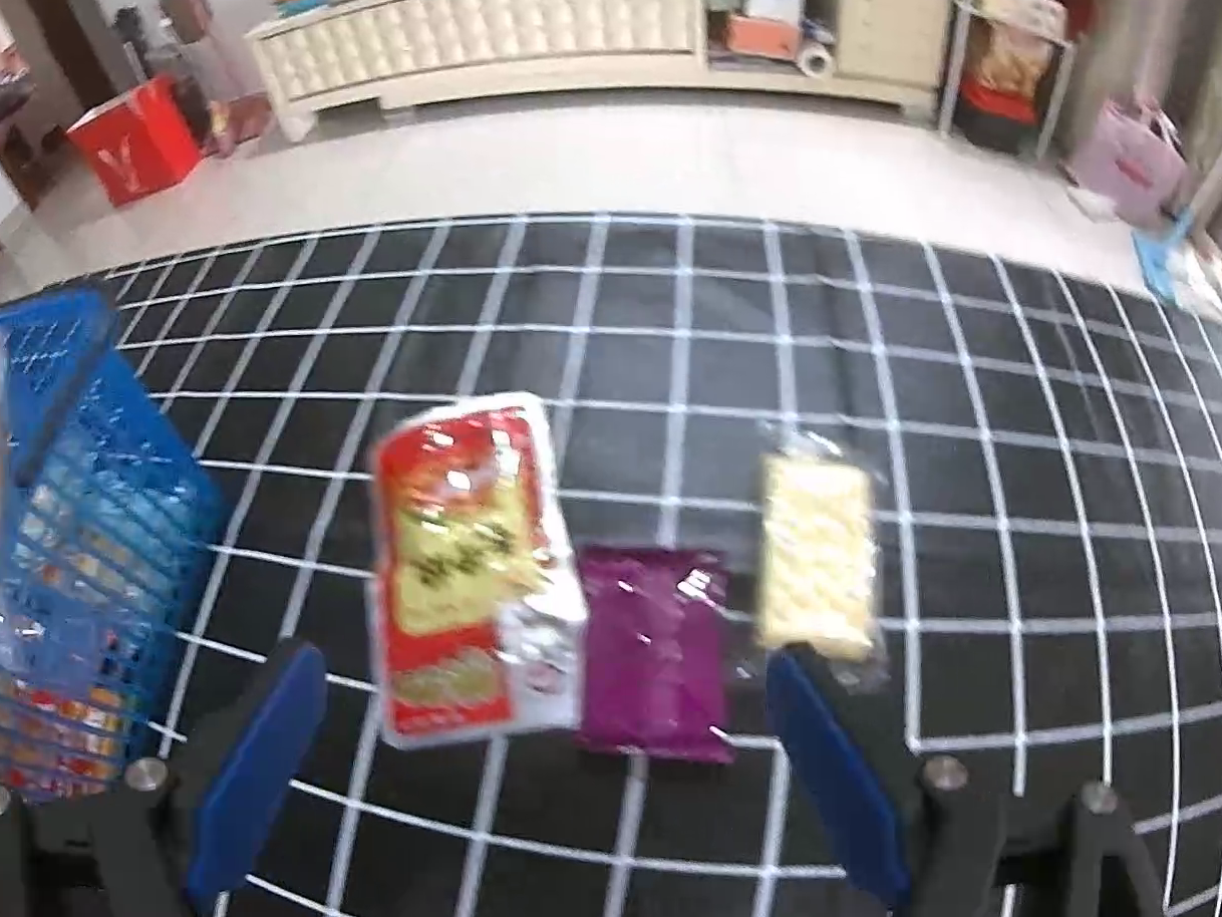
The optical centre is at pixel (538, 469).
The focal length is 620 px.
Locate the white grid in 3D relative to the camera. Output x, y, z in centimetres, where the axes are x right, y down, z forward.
[9.6, -5.7, 28.2]
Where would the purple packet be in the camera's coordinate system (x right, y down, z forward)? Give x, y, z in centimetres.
[3.9, 6.2, 21.2]
